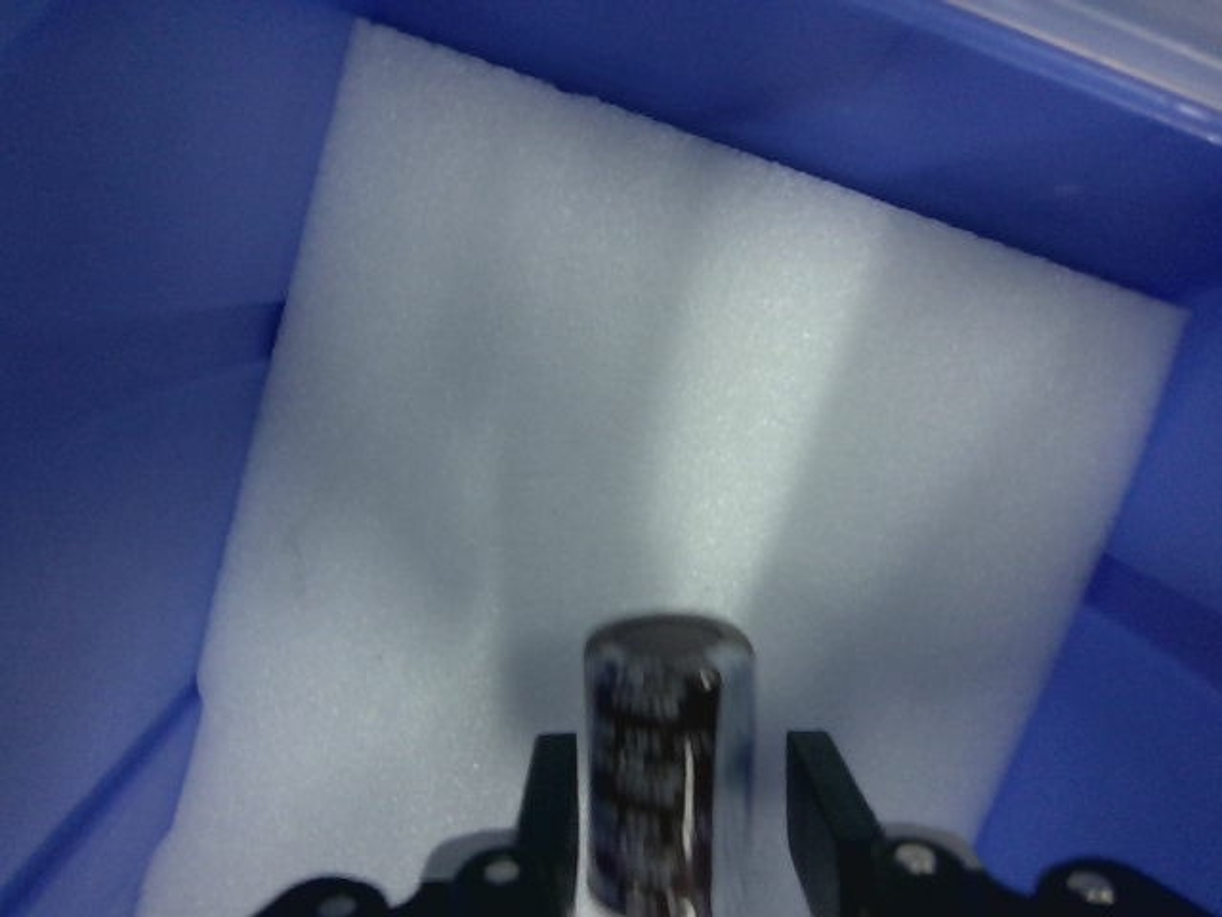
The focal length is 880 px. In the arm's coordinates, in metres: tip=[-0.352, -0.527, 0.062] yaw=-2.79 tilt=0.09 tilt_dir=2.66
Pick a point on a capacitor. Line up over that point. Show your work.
Capacitor: pixel (669, 677)
Where the gripper would land: (682, 784)
Error right in the image ≈ -0.003 m
Error up in the image ≈ 0.023 m
Image right, in the arm's axes = (cos(yaw), sin(yaw)) = (cos(-2.79), sin(-2.79)) = (-0.939, -0.344)
Image up, in the arm's axes = (-sin(yaw), cos(yaw)) = (0.344, -0.939)
Move = error right × image right + error up × image up = -0.003 × (-0.939, -0.344) + 0.023 × (0.344, -0.939) = (0.011, -0.021) m
Target = tip + move = (-0.352, -0.527) + (0.011, -0.021) = (-0.341, -0.548) m
Distance to move = √(0.011² + (-0.021)²) = 0.024 m
Lined up before moving (within 0.02 m)? 0.024 ≥ 0.02, so no
